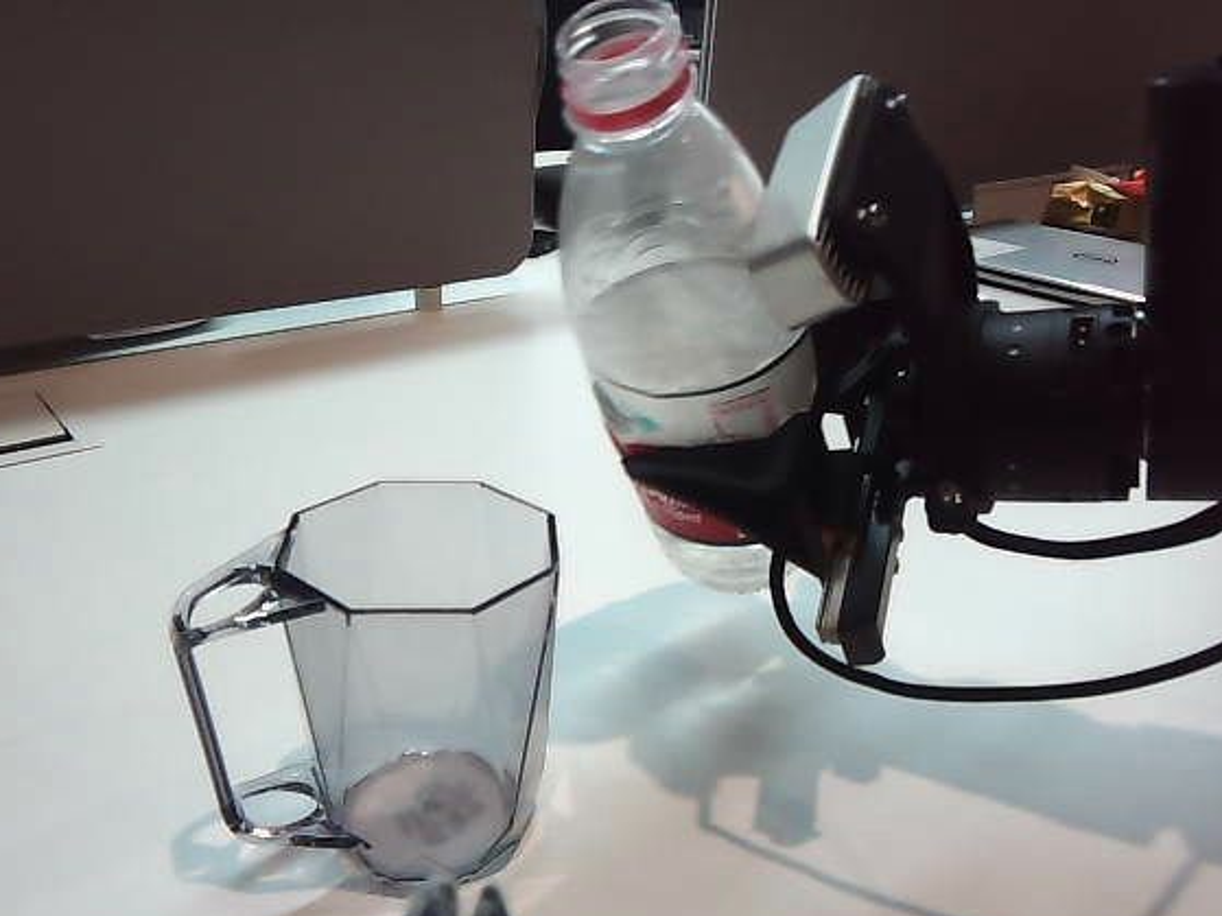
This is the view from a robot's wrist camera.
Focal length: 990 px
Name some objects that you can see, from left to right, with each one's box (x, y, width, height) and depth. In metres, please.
1. clear glass mug: [171, 481, 386, 400]; 0.253 m
2. silver laptop: [971, 223, 174, 81]; 0.995 m
3. gold wrapped object: [1043, 177, 98, 61]; 1.143 m

